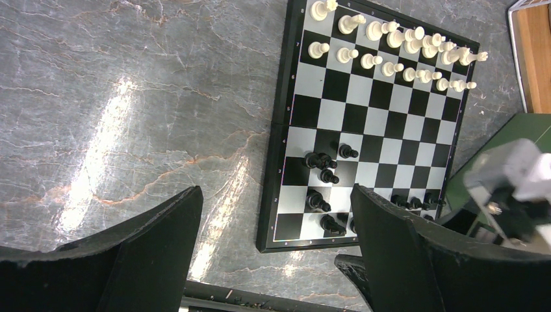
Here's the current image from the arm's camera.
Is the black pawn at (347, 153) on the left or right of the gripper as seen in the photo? right
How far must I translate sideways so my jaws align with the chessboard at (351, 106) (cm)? right by 8.2
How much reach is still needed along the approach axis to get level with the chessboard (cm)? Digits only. 16.3
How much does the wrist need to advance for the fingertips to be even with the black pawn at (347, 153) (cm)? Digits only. 12.5
